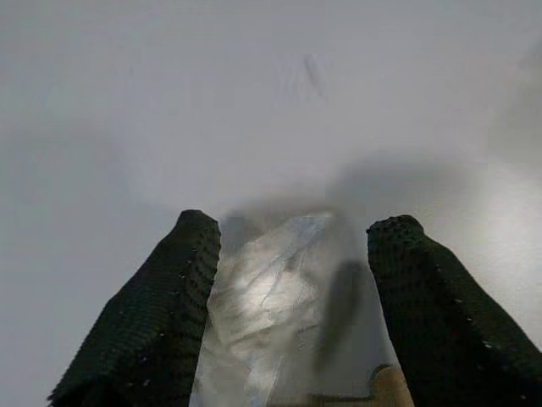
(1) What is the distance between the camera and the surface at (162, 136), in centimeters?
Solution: That's 15.1 centimeters.
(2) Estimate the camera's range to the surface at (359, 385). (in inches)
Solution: Roughly 3.9 inches.
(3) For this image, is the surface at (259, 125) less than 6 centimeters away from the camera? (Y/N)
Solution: N
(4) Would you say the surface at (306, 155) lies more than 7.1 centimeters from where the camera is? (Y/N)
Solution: Y
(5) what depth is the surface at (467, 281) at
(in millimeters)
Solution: It's roughly 67 millimeters from the lens.
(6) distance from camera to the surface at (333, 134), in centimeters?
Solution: That's 13.8 centimeters.
